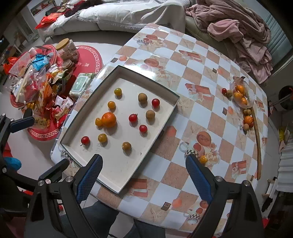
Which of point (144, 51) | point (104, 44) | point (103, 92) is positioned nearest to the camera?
point (103, 92)

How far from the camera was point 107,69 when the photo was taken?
1.113 ft

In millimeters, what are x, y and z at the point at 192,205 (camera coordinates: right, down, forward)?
(141, 233, 242)

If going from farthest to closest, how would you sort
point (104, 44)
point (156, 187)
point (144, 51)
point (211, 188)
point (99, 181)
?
point (104, 44)
point (144, 51)
point (156, 187)
point (99, 181)
point (211, 188)

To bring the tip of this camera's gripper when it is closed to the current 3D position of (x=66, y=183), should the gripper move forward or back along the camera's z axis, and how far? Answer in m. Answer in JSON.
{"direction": "back", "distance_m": 0.066}

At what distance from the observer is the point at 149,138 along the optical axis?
0.285 metres

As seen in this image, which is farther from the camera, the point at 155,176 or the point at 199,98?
the point at 199,98

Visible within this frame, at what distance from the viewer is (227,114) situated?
0.308 meters

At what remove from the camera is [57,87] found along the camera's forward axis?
1.510 feet

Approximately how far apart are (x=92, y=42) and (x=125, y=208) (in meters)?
1.695

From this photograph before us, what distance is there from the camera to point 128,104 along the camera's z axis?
306 millimetres

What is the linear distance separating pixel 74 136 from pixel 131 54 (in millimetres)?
339

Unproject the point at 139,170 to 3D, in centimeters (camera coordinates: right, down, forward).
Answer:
(-1.1, 11.6, 27.0)

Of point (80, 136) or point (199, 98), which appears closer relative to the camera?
point (80, 136)

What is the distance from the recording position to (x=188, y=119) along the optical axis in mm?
301

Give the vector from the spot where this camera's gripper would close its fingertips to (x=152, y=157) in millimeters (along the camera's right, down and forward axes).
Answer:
(20, 46, 149)

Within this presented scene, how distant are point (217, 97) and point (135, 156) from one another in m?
0.327

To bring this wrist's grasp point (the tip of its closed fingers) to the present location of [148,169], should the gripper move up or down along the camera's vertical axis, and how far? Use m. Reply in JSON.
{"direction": "down", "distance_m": 0.075}

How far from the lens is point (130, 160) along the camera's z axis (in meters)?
0.271

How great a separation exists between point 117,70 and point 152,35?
0.271 meters

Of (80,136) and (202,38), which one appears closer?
(80,136)

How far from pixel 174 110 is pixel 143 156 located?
152 mm

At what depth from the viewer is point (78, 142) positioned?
0.278 meters

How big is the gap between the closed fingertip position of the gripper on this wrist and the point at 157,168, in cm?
16.4

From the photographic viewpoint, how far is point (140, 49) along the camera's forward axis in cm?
36.4

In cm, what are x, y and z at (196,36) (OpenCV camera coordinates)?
(45.0, -74.7, 65.3)

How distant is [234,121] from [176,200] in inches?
12.55
